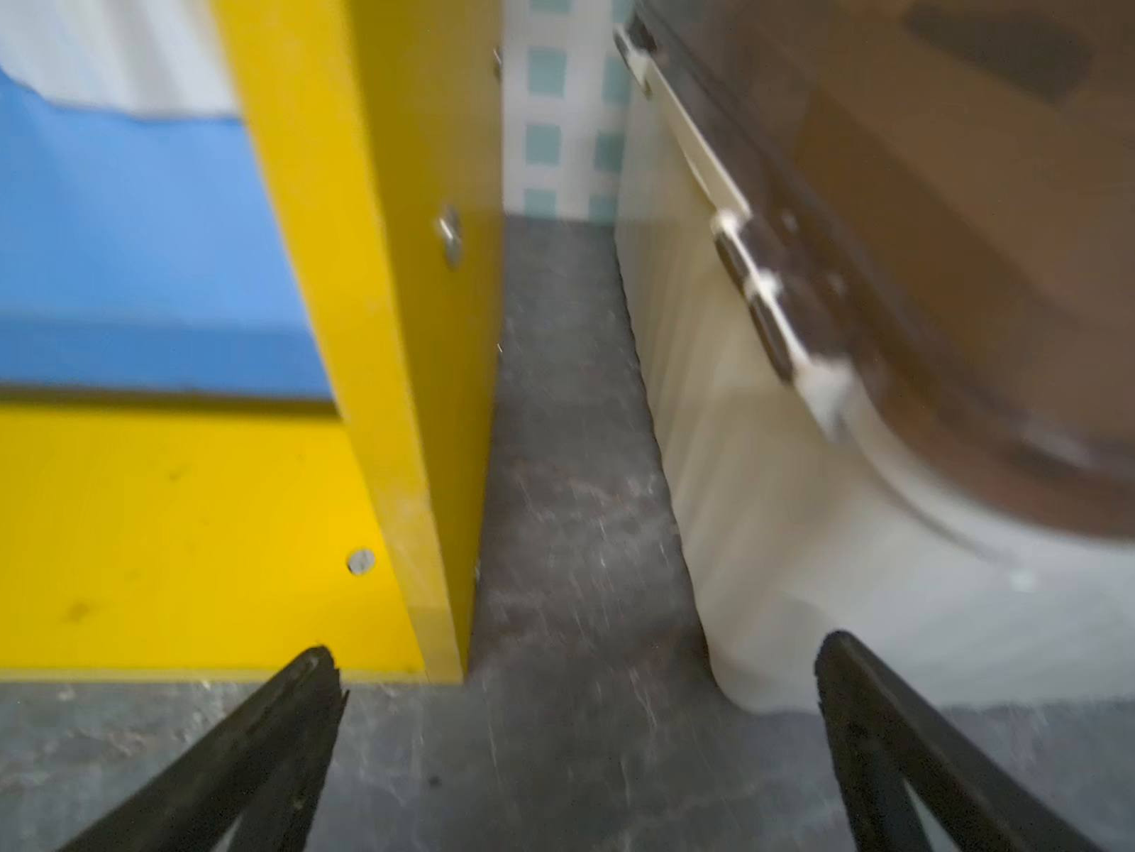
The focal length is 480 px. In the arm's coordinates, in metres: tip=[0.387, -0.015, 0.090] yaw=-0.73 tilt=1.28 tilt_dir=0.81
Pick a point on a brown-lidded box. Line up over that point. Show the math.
Brown-lidded box: pixel (929, 257)
Where the gripper would land: (546, 783)
Offset right in the image ≈ 0.050 m
Offset up in the image ≈ 0.035 m
Image right, in the arm's axes = (cos(yaw), sin(yaw)) = (cos(-0.73), sin(-0.73)) = (0.745, -0.667)
Image up, in the arm's axes = (-sin(yaw), cos(yaw)) = (0.667, 0.745)
Move = offset right × image right + offset up × image up = 0.050 × (0.745, -0.667) + 0.035 × (0.667, 0.745) = (0.061, -0.007) m
Target = tip + move = (0.387, -0.015) + (0.061, -0.007) = (0.448, -0.022) m
Distance to move = √(0.061² + (-0.007)²) = 0.061 m
Lined up to begin with (within 0.02 m)? 0.061 ≥ 0.02, so no
